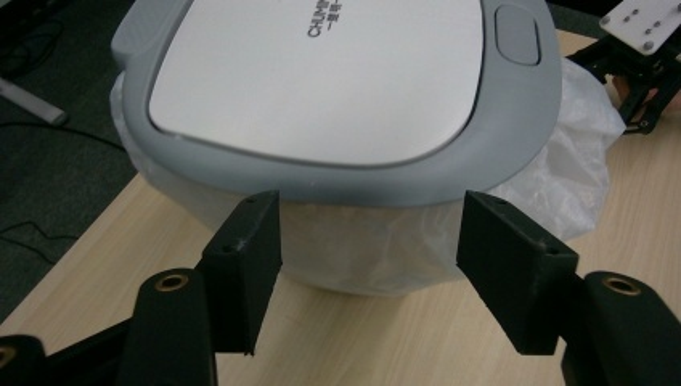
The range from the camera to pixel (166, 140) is 147 millimetres.
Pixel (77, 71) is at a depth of 1534 millimetres.
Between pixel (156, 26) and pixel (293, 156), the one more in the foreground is pixel (293, 156).
